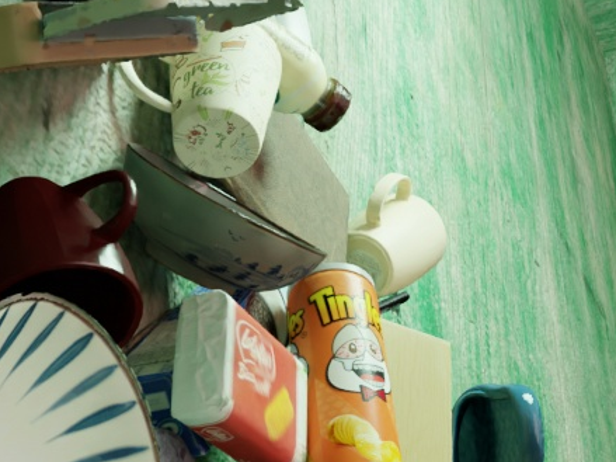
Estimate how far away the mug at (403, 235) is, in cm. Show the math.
Opposite edges: (374, 186), (436, 263)
Actual span ≈ 9.0 cm
Span in the image = √((436 − 374)² + (263 − 186)²) = 99 px
Focal length ≈ 1290 px
Distance from the camera = focal length × actual span / span in the image = 1290 × 9.0 / 99 = 117.3 cm
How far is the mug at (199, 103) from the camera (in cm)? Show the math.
Opposite edges: (121, 73), (271, 20)
Actual span ≈ 10.9 cm
Span in the image = √((271 − 121)² + (73 − 20)²) = 159 px
Distance from the camera = focal length × actual span / span in the image = 1290 × 10.9 / 159 = 88.4 cm
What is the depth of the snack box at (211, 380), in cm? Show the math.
Opposite edges: (226, 292), (226, 451)
Actual span ≈ 10.4 cm
Span in the image = 451 − 292 = 159 px
Distance from the camera = focal length × actual span / span in the image = 1290 × 10.4 / 159 = 84.4 cm
